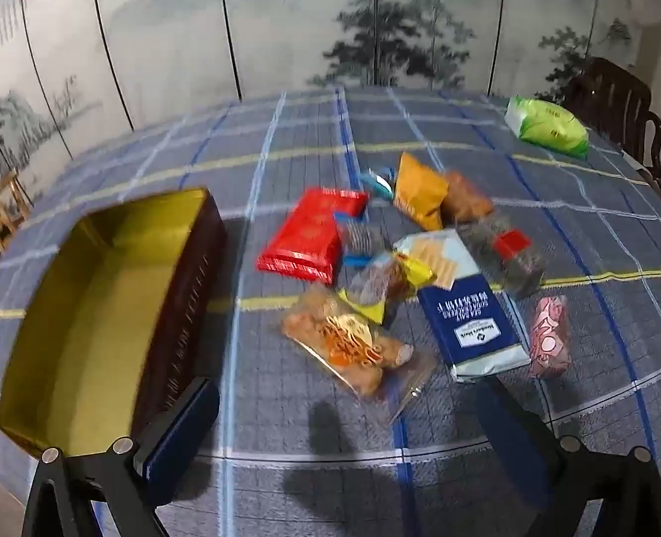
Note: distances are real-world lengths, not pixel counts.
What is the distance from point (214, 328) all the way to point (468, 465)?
0.21 metres

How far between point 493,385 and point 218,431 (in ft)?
0.56

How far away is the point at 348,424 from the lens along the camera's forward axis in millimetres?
175

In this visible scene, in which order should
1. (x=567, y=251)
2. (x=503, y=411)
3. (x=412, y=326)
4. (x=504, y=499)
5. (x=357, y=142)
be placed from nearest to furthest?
1. (x=503, y=411)
2. (x=504, y=499)
3. (x=412, y=326)
4. (x=567, y=251)
5. (x=357, y=142)

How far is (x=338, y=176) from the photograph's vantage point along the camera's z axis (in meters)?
0.41

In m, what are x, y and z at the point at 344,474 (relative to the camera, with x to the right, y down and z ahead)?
(0.007, 0.121, 0.151)

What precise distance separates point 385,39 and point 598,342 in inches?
42.89

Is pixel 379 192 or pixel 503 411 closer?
pixel 503 411

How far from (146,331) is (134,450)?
8.34 inches

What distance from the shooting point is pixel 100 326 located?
239 mm

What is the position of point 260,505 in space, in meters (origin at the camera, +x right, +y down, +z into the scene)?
(-0.044, 0.138, 0.137)

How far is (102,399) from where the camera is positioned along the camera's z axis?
186 millimetres

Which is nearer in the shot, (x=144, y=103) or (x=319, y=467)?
(x=319, y=467)

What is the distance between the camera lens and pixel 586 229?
1.032ft

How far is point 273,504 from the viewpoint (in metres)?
0.14

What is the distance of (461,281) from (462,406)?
10.0cm

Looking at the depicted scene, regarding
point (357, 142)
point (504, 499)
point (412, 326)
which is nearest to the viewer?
point (504, 499)

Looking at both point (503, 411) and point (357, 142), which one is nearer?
point (503, 411)

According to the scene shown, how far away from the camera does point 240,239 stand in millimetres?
321

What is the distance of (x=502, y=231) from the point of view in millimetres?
249

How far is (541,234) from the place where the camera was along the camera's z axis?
303 mm

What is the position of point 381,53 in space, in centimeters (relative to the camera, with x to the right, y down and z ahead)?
(16.6, -76.8, 88.0)

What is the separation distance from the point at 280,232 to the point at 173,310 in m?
0.14
